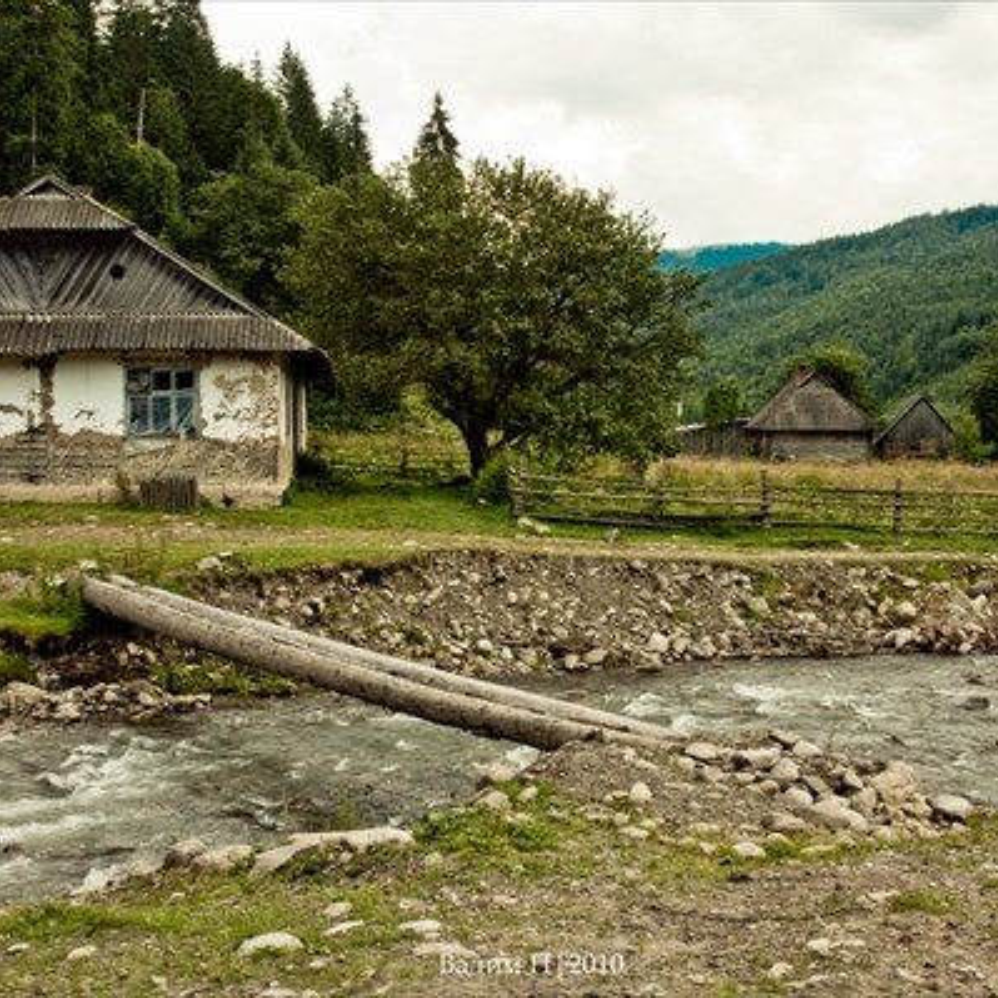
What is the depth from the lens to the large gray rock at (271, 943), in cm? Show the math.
Opposite edges: (237, 949), (303, 943)
Real size across the line of sight ≈ 36.3 cm
Apparent size = sqrt((303 - 237)^2 + (949 - 943)^2) = 66 px
Focal length ≈ 1180 px
Depth = focal length * real size / apparent size = 1180 * 36.3 / 66 = 649.0 cm
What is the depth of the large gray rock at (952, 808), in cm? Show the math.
Opposite edges: (929, 805), (975, 809)
Real size across the line of sight ≈ 40.9 cm
Apparent size = sqrt((975 - 929)^2 + (809 - 805)^2) = 46 px
Depth = focal length * real size / apparent size = 1180 * 40.9 / 46 = 1049.2 cm
